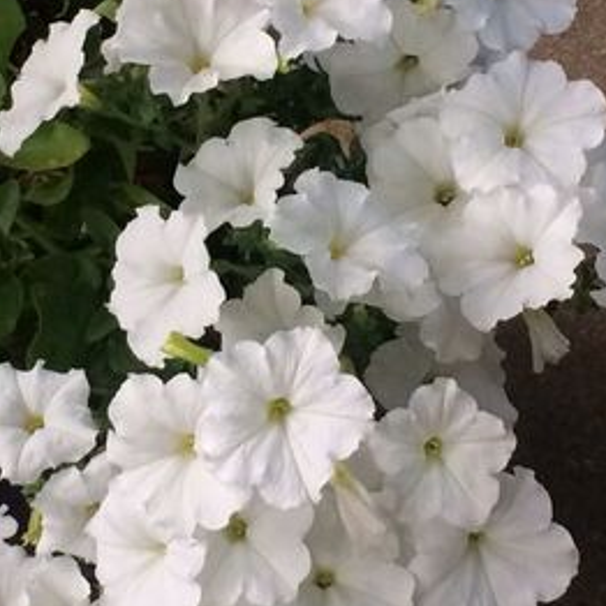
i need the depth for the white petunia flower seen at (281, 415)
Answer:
102.6 centimetres.
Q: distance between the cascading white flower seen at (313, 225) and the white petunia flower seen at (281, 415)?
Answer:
Close to 8.0 centimetres.
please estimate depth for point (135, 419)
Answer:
103.8 centimetres or so.
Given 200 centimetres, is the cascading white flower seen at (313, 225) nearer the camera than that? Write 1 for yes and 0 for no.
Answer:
1
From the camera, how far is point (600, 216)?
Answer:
Point (600, 216) sits about 108.9 centimetres away.
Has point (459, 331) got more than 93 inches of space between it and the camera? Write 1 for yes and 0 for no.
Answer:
0
